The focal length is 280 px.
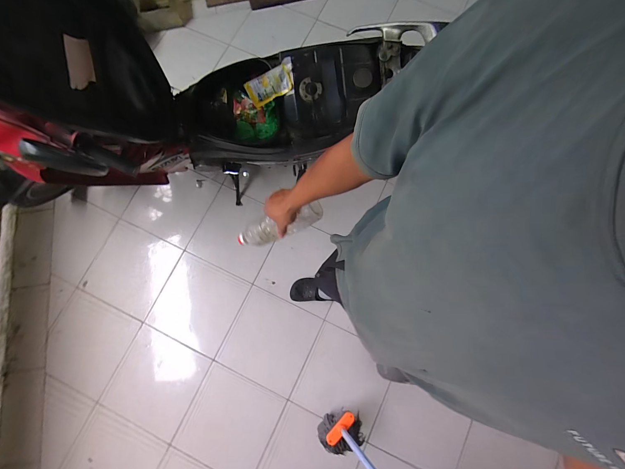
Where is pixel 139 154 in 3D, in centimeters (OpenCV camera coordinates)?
(-70.0, -32.2, 113.9)

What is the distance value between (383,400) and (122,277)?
150.1cm

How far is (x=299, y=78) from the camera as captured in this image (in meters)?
0.871

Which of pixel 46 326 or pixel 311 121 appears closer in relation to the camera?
pixel 311 121

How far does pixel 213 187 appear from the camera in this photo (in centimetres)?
161.0

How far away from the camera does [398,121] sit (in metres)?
0.294

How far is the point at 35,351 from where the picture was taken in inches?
57.80

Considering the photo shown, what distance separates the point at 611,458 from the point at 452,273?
0.153 meters

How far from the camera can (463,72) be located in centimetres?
20.4

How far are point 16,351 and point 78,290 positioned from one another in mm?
429

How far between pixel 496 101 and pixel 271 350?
1.489 metres

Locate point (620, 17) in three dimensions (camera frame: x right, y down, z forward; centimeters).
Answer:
(16.5, -11.6, 15.2)

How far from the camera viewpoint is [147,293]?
151.9 centimetres

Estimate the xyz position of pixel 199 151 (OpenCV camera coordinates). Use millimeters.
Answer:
(-481, -353, 1206)

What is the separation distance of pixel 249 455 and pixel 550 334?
1.618m

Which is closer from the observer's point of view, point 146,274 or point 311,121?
point 311,121

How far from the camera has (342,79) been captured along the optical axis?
0.855m

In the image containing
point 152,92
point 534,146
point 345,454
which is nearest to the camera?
point 534,146

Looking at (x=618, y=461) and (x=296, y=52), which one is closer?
(x=618, y=461)

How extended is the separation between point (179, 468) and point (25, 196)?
56.56 inches

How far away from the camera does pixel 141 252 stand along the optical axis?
1.540 meters

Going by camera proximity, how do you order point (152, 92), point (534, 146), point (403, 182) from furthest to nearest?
point (152, 92) → point (403, 182) → point (534, 146)

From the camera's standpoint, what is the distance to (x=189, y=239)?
159.2 centimetres
